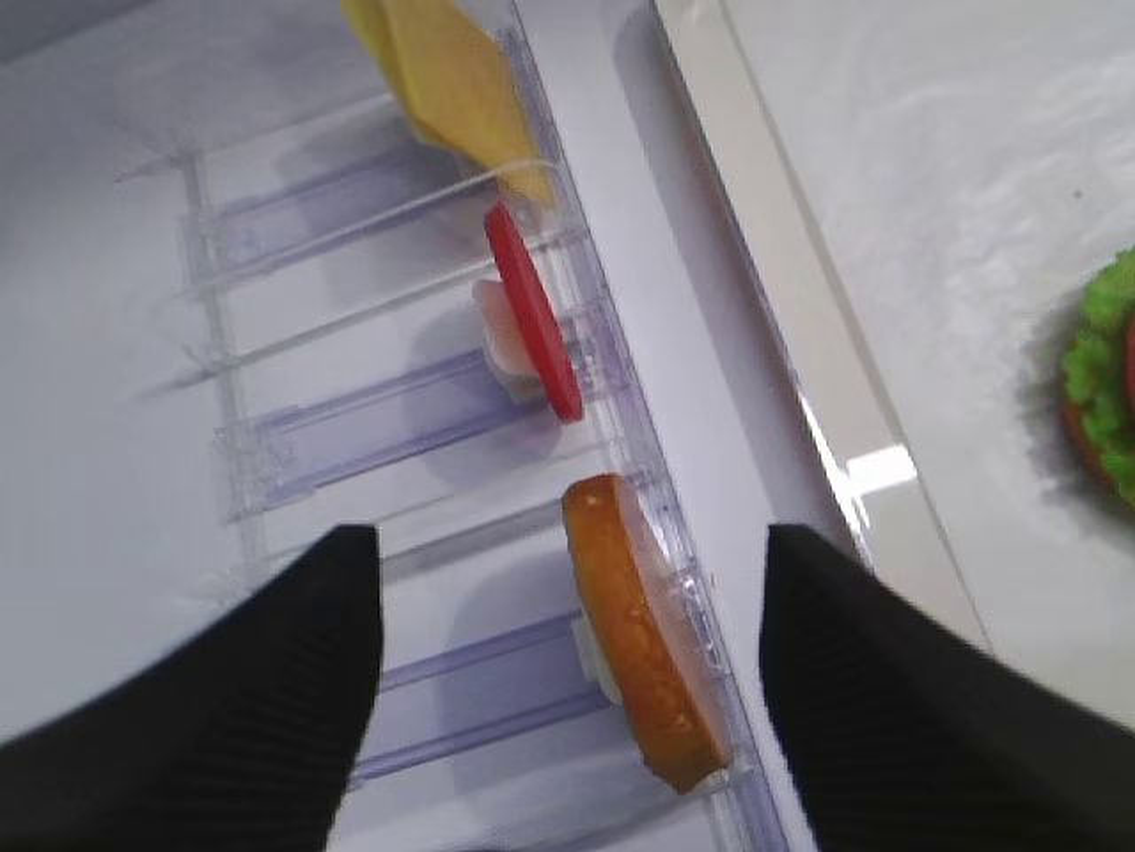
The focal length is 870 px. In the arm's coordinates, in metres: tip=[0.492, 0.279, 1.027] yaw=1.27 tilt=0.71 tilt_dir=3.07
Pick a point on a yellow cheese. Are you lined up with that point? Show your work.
Yellow cheese: pixel (453, 80)
Spot straight below the gripper: (655, 624)
Error right in the image ≈ -0.073 m
Error up in the image ≈ 0.205 m
Image right, in the arm's axes = (cos(yaw), sin(yaw)) = (cos(1.27), sin(1.27)) = (0.296, 0.955)
Image up, in the arm's axes = (-sin(yaw), cos(yaw)) = (-0.955, 0.296)
Move = error right * image right + error up * image up = -0.073 * (0.296, 0.955) + 0.205 * (-0.955, 0.296) = (-0.217, -0.009) m
New position = tip + move = (0.492, 0.279) + (-0.217, -0.009) = (0.275, 0.270) m
Length of the move = sqrt((-0.217)^2 + (-0.009)^2) = 0.217 m
Lined up (within 0.02 m)? 0.217 >= 0.02, so no
